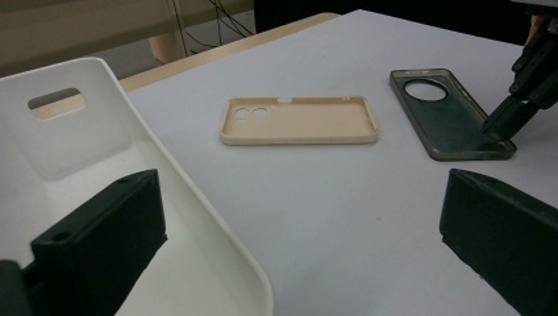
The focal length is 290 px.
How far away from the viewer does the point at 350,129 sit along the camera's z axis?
31.7 centimetres

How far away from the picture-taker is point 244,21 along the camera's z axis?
6.768 feet

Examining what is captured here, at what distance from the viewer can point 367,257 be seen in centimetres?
20.4

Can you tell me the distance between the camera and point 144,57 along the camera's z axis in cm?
218.6

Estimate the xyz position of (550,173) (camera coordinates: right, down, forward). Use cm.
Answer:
(25.0, 1.4, 26.1)

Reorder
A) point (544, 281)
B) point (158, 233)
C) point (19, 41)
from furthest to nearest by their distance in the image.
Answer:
point (19, 41), point (158, 233), point (544, 281)

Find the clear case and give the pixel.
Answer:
[449, 111]

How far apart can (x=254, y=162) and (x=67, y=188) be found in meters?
0.174

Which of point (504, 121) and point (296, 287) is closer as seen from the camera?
point (296, 287)

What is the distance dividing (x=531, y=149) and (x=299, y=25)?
0.499 meters

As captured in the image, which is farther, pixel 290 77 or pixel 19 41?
pixel 19 41

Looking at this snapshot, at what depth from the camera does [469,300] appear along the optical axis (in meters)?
0.180

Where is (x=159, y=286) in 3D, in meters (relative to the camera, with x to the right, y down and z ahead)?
(-0.081, 0.087, 0.194)

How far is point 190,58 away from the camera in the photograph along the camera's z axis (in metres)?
0.530

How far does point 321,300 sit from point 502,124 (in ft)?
0.786

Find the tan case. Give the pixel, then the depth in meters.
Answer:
(299, 119), 0.334 meters

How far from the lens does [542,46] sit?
0.822 feet

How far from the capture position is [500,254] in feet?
0.226

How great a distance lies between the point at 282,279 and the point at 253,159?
124 millimetres
